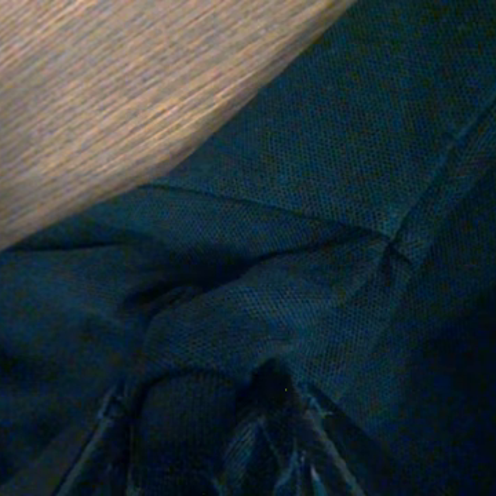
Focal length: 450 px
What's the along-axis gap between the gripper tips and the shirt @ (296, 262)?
26 mm
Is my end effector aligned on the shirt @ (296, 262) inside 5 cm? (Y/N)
Y
